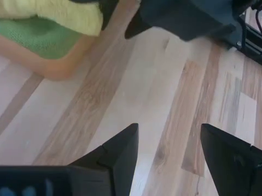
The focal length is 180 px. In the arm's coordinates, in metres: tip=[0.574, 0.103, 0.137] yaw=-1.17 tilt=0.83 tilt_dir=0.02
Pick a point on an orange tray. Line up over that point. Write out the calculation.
Orange tray: pixel (60, 62)
Going straight down, the gripper lands at: (119, 152)
Error right in the picture: about -0.084 m
Error up in the picture: about 0.083 m
Picture right, in the arm's axes = (cos(yaw), sin(yaw)) = (cos(-1.17), sin(-1.17)) = (0.390, -0.921)
Picture up, in the arm's axes = (-sin(yaw), cos(yaw)) = (0.921, 0.390)
Move = error right * picture right + error up * picture up = -0.084 * (0.390, -0.921) + 0.083 * (0.921, 0.390) = (0.044, 0.110) m
Goal = tip + move = (0.574, 0.103) + (0.044, 0.110) = (0.618, 0.213) m
Length of the move = sqrt(0.044^2 + 0.110^2) = 0.118 m
Lined up already (within 0.02 m)? 0.118 >= 0.02, so no
